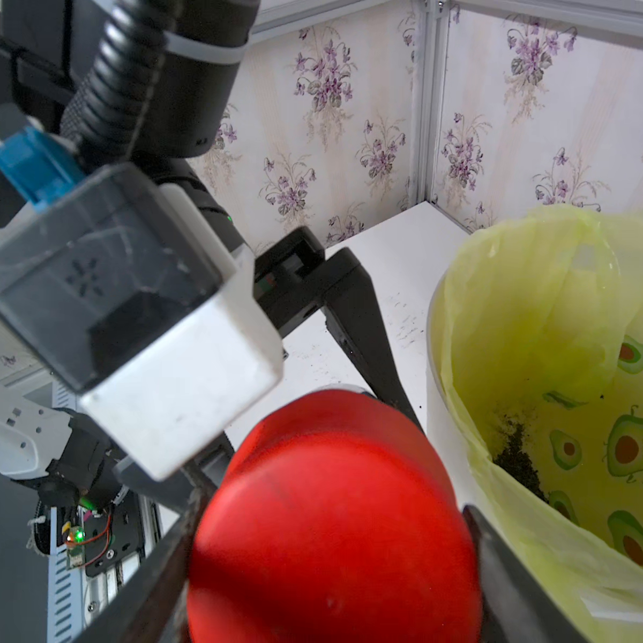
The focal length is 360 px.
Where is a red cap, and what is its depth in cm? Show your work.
Pixel: (332, 552)
Edge pixels: (203, 516), (461, 516)
Size in pixels = 461 - 203 = 258 px
Real size ≈ 5.6 cm
Distance = focal length × real size / size in pixels = 360 × 5.6 / 258 = 7.8 cm
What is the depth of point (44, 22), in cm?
11.2
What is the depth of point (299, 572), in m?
0.07
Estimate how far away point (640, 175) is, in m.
0.48
